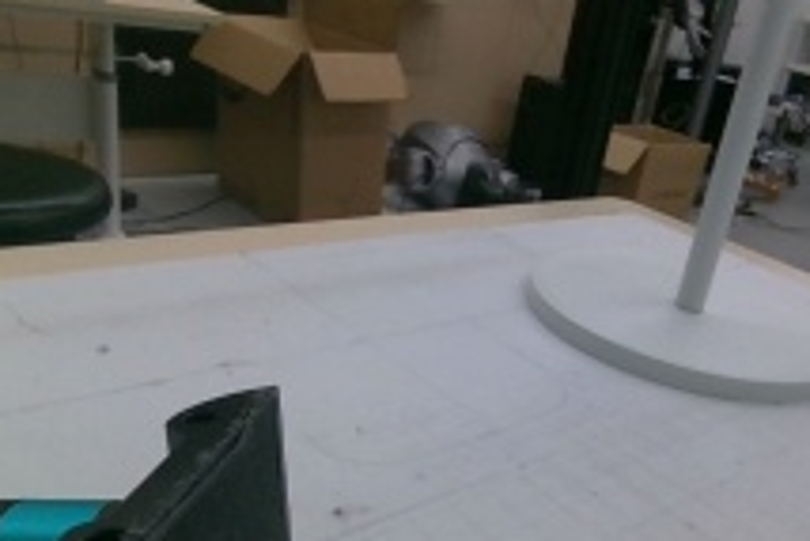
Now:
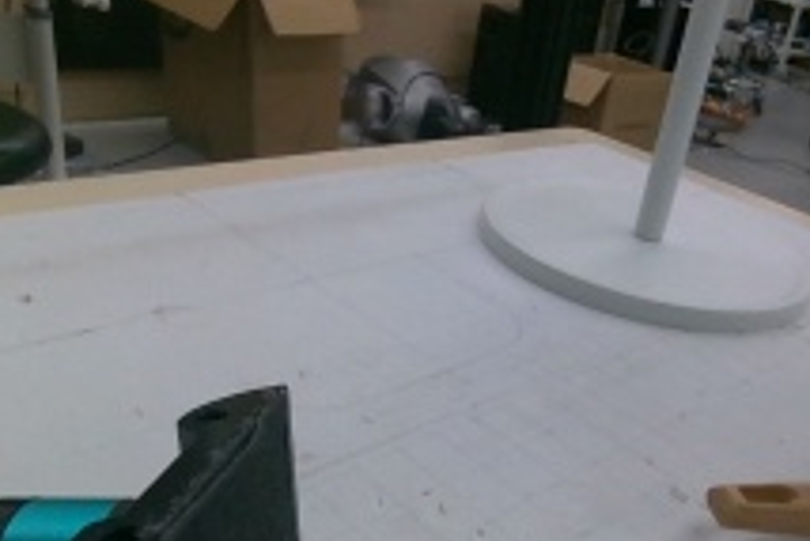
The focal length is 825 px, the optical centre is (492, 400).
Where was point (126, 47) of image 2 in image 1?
[184, 108]
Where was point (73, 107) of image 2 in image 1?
[131, 164]
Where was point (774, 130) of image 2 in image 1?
[808, 200]
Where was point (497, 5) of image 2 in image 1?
[539, 76]
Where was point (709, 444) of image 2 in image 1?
[749, 511]
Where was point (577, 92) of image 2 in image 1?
[615, 161]
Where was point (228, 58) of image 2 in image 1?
[279, 121]
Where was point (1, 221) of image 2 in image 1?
[81, 275]
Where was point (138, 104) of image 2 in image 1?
[191, 161]
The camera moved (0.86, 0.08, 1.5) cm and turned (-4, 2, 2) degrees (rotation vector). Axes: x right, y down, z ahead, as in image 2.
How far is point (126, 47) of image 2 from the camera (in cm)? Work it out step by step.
In image 1: (184, 108)
Lens distortion: small
Without the rotation = (184, 108) rotated by (4, -2, -2) degrees = (130, 49)
Disparity in x = 130 − 126 = 4 px, too small to triangulate
Depth by eye ≈ 239.3 cm
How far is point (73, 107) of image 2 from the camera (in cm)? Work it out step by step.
In image 1: (131, 164)
Lens distortion: small
Without the rotation = (131, 164) rotated by (4, -2, -2) degrees = (78, 110)
Disparity in x = 78 − 73 = 5 px, too small to triangulate
Depth by eye ≈ 237.5 cm
